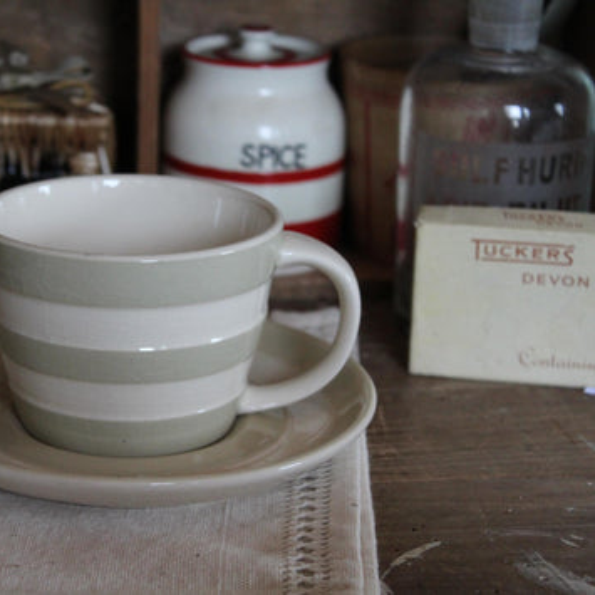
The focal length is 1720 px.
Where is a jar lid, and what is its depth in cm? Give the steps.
Pixel: (255, 49)
Opposite edges: (186, 47), (327, 52)
Span in pixels = √((327 - 186)² + (52 - 47)²) = 141 px
True span ≈ 6.7 cm
Depth = focal length · true span / span in pixels = 1720 · 6.7 / 141 = 81.7 cm
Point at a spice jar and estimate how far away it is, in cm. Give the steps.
Pixel: (262, 124)
Opposite edges: (191, 41), (339, 228)
Span in pixels = √((339 - 191)² + (228 - 41)²) = 238 px
True span ≈ 11.1 cm
Depth = focal length · true span / span in pixels = 1720 · 11.1 / 238 = 80.2 cm
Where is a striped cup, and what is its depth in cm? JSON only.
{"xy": [141, 309], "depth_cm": 56.0}
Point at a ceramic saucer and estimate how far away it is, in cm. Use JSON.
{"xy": [20, 463], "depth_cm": 56.3}
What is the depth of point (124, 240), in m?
0.64
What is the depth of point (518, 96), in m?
0.73
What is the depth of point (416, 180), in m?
0.75
